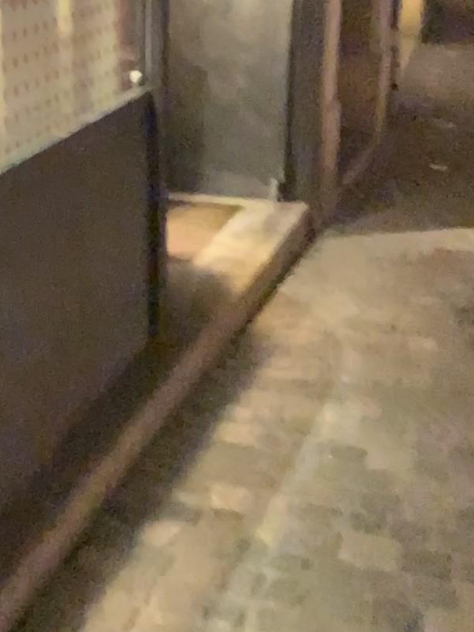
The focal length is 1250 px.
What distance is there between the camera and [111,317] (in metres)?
3.15

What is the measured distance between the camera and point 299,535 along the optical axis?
271 centimetres

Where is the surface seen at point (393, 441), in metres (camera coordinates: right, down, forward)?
(0.39, 0.31, 3.18)

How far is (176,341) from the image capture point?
11.6ft

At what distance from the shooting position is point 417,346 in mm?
3804

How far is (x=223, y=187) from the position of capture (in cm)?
481

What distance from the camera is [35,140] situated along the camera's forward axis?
2979mm

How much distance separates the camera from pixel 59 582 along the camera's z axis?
8.04 ft

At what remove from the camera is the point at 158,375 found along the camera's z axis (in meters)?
3.34

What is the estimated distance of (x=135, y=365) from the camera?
3.31 m
